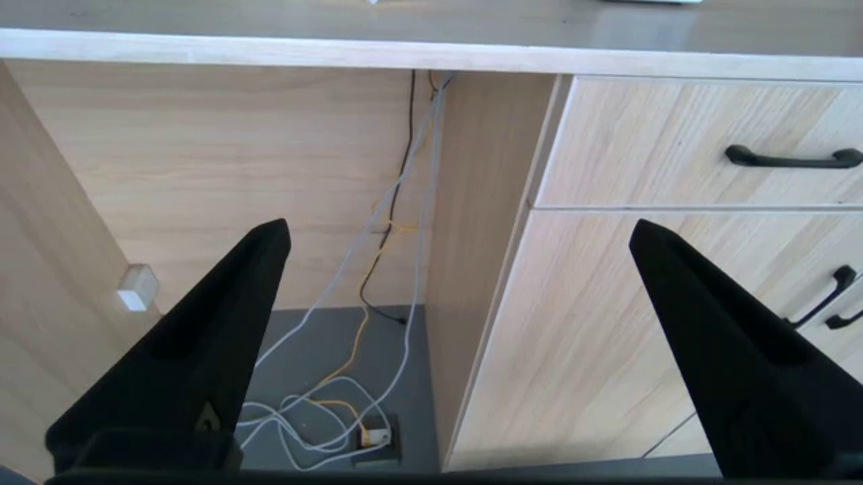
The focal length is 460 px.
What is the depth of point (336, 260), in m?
1.126
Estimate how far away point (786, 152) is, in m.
0.381
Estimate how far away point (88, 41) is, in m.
0.270
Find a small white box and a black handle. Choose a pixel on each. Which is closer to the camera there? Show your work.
Small white box: at (135, 286), depth ≈ 101.9 cm
Black handle: at (792, 159), depth ≈ 37.8 cm
Compare the depths: 37.8 < 101.9
Closer: black handle
